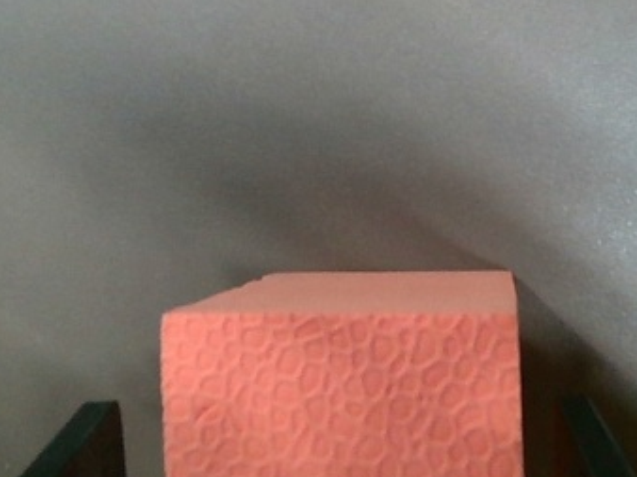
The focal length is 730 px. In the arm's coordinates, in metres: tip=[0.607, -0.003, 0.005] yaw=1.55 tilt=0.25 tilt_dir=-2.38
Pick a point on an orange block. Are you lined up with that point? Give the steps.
Orange block: pixel (340, 438)
Where the gripper would land: (338, 411)
Error right in the image: about 0.012 m
Error up in the image: about 0.011 m, after correcting for the viewing angle (in raw pixels, the point is below the landing spot)
Image right, in the arm's axes = (cos(yaw), sin(yaw)) = (cos(1.55), sin(1.55)) = (0.021, 1.000)
Image up, in the arm's axes = (-sin(yaw), cos(yaw)) = (-1.000, 0.021)
Move = error right * image right + error up * image up = 0.012 * (0.021, 1.000) + 0.011 * (-1.000, 0.021) = (-0.011, 0.012) m
Goal = tip + move = (0.607, -0.003) + (-0.011, 0.012) = (0.596, 0.009) m
Length of the move = sqrt((-0.011)^2 + 0.012^2) = 0.016 m
Lined up (within 0.02 m)? 0.016 < 0.02, so yes
